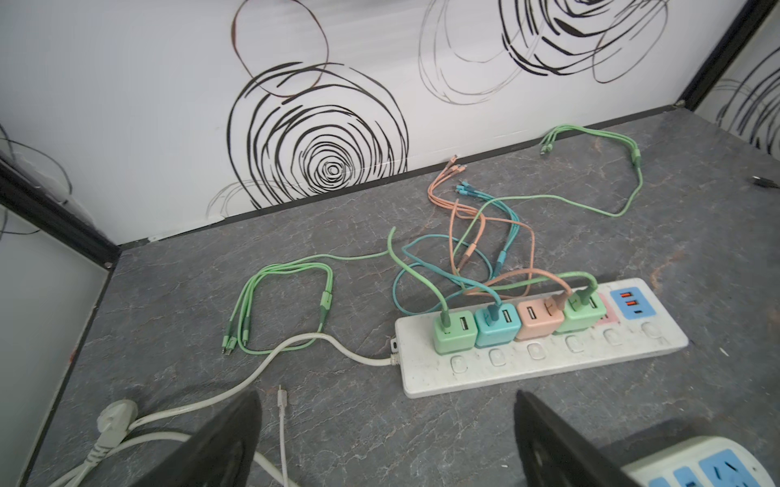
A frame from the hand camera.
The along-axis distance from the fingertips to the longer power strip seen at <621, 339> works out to 0.153 metres.
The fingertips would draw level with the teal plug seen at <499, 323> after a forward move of 0.142 metres.
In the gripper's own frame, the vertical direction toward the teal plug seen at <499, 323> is down.
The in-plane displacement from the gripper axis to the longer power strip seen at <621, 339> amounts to 0.251 metres to the right and 0.122 metres down.
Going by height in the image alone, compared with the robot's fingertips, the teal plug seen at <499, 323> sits higher.
